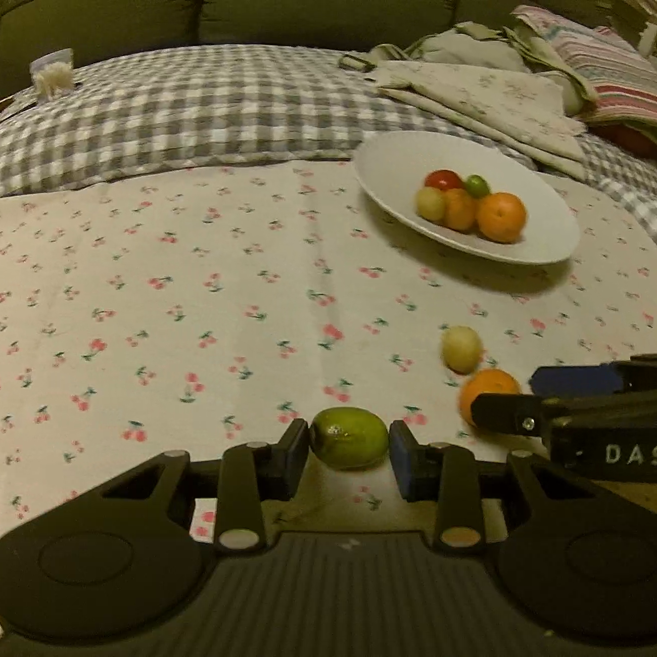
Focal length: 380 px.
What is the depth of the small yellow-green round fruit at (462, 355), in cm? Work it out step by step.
True size ≈ 2.8 cm
Edges: (462, 326), (462, 373)
Size in pixels = 373 - 326 = 47 px
Depth = focal length * true size / size in pixels = 380 * 2.8 / 47 = 22.6 cm
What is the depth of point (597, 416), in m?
0.11
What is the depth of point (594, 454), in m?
0.10
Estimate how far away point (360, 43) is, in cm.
61.6
